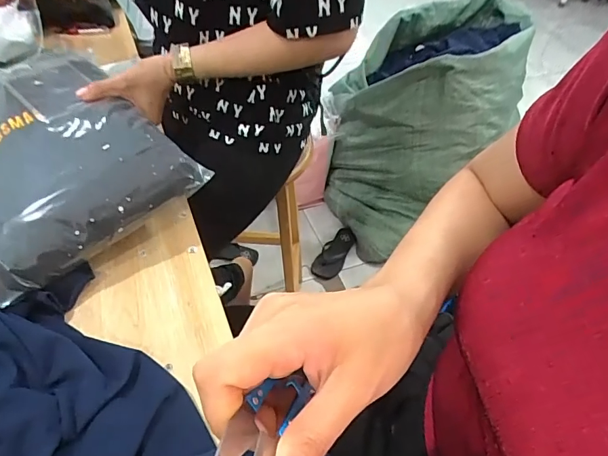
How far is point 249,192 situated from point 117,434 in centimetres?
41.3

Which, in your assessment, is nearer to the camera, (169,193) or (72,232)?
(72,232)

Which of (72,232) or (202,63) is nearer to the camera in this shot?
(72,232)

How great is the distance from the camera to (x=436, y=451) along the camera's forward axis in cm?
34.5

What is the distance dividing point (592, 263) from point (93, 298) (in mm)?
462

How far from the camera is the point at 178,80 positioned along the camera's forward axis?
578 mm

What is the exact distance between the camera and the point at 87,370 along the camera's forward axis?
39.6cm

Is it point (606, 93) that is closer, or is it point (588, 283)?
point (588, 283)

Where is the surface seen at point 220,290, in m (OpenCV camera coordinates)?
(-0.098, 0.073, 0.501)

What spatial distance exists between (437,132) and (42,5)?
1001 millimetres

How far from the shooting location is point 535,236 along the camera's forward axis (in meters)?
0.231

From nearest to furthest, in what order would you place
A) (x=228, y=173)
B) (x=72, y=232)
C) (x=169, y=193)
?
(x=72, y=232), (x=169, y=193), (x=228, y=173)

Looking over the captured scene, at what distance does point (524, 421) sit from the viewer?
0.201 m

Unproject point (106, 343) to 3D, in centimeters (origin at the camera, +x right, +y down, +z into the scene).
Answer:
(-20.3, 11.9, 43.3)

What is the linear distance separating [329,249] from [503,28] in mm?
887

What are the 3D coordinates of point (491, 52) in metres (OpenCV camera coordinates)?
(0.476, -0.447, 1.188)

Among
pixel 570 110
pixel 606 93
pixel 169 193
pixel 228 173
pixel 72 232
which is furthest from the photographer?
pixel 228 173

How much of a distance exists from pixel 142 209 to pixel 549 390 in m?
0.419

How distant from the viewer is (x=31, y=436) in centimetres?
32.9

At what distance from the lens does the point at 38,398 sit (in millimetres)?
358

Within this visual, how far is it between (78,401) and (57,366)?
0.132ft

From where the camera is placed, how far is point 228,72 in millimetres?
581

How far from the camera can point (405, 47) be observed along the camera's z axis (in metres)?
1.527
